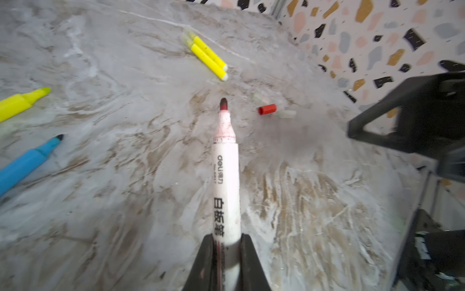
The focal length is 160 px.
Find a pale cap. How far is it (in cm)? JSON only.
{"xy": [286, 114], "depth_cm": 34.5}
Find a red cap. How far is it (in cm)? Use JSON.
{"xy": [267, 109], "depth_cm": 32.6}
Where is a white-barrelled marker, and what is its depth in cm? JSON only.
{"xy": [225, 176], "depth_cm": 8.0}
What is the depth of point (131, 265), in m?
0.16
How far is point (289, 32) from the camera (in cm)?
67.7
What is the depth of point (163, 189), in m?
0.20
